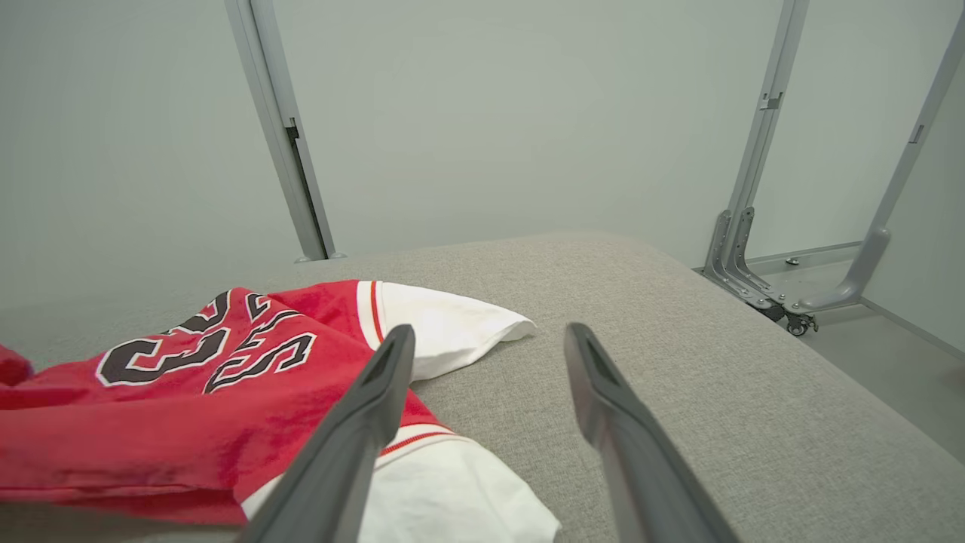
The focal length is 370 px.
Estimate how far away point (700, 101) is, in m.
0.809
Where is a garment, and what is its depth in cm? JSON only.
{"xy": [155, 431], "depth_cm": 16.2}
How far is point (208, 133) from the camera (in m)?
0.653
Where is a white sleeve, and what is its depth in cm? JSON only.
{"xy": [461, 325], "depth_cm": 28.0}
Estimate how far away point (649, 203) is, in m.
0.910
